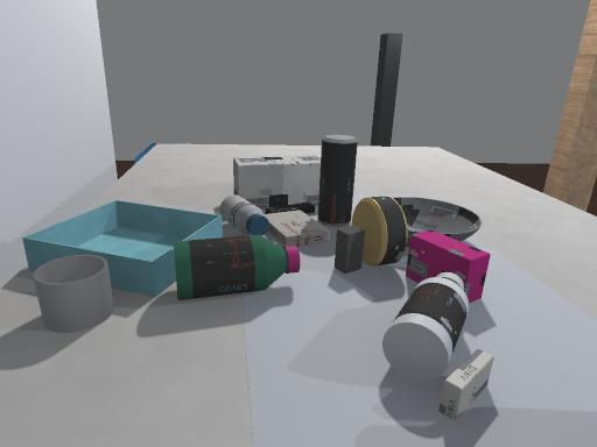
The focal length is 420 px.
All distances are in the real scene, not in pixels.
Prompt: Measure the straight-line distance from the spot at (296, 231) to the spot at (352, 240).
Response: 11cm

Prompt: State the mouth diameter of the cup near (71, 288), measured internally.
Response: 6cm

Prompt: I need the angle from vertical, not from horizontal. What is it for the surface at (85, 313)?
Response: 1°

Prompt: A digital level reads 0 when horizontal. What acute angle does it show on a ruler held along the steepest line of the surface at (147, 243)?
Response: 0°

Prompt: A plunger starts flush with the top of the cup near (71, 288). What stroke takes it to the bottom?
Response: 5cm

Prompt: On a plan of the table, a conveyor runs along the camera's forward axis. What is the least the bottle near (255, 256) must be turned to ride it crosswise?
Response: 17°

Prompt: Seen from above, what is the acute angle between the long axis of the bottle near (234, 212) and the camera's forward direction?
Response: 34°

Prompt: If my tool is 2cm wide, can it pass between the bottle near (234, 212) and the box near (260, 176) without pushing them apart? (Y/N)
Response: Y

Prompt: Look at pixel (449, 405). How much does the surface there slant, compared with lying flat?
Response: 90°

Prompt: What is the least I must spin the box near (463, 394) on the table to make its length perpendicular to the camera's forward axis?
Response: 44°

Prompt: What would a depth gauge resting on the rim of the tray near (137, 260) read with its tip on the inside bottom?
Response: 4cm

